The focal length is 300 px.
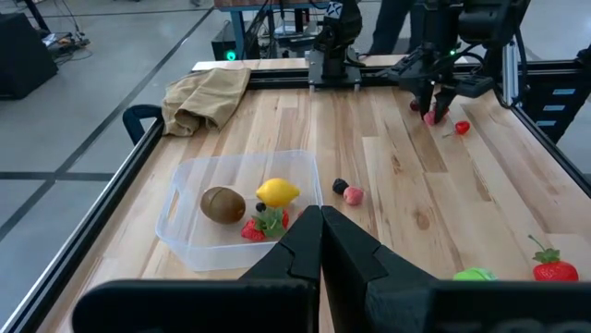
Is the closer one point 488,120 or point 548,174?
point 548,174

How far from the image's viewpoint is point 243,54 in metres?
1.914

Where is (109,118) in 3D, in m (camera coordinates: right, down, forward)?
(-1.481, -0.397, 2.333)

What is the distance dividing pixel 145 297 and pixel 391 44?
0.753 metres

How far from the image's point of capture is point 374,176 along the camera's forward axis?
0.515m

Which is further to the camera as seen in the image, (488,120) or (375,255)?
(488,120)

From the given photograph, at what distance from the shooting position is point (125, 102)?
98.68 inches

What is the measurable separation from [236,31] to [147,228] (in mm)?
1717

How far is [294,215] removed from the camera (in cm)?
43.6

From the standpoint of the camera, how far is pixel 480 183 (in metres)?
0.489

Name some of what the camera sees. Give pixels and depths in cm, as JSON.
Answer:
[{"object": "brown kiwi", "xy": [223, 203], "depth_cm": 41.7}, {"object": "yellow lemon", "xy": [278, 193], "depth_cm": 42.8}]

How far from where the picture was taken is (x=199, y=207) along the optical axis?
1.492 feet

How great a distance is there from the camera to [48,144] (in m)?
2.121

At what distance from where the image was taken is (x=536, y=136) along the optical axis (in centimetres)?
57.9

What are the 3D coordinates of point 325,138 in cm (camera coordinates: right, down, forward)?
(5.6, -6.3, 60.5)

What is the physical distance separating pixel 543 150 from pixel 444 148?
0.176m

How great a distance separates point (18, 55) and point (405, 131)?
3479 millimetres

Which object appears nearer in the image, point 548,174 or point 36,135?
point 548,174
